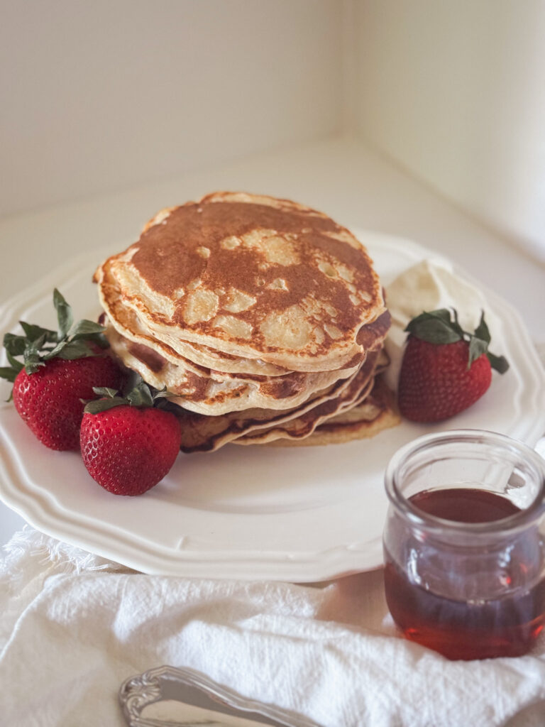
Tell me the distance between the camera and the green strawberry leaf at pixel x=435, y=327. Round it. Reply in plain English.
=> From where the picture was taken, the green strawberry leaf at pixel x=435, y=327 is about 52 cm away.
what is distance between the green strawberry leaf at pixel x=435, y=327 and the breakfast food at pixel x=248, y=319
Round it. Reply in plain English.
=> The vector from the green strawberry leaf at pixel x=435, y=327 to the breakfast food at pixel x=248, y=319 has a length of 9 cm.
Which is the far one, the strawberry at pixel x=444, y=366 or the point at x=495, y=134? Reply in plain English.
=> Between the strawberry at pixel x=444, y=366 and the point at x=495, y=134, the greater distance from the camera belongs to the point at x=495, y=134.
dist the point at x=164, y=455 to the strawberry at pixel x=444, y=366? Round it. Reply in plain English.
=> Taking depth into account, the point at x=164, y=455 and the strawberry at pixel x=444, y=366 are 13 cm apart.
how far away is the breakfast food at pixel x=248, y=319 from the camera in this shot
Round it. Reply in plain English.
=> Judging by eye, the breakfast food at pixel x=248, y=319 is 49 cm from the camera.
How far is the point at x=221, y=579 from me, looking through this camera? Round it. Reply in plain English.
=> The distance from the camera to the point at x=221, y=579 is 45 cm.
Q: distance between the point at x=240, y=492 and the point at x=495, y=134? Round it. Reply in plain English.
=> The vector from the point at x=240, y=492 to the point at x=495, y=134 has a length of 27 cm.
